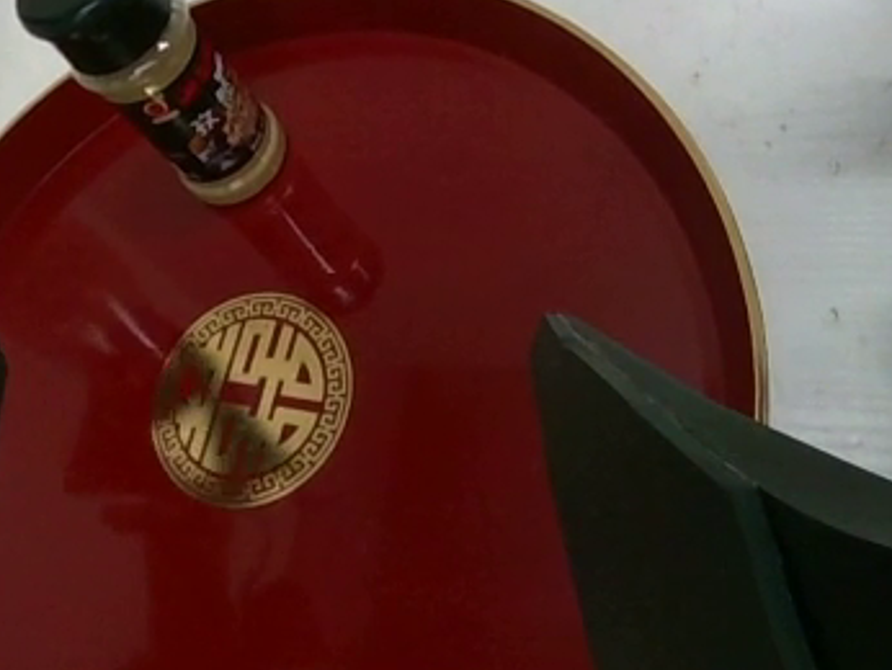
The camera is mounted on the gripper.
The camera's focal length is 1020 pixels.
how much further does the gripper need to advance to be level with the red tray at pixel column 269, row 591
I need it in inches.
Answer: 0.9 in
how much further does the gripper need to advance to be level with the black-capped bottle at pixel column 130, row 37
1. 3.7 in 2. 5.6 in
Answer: 2. 5.6 in
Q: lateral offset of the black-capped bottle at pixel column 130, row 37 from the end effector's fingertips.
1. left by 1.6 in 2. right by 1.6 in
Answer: 1. left by 1.6 in
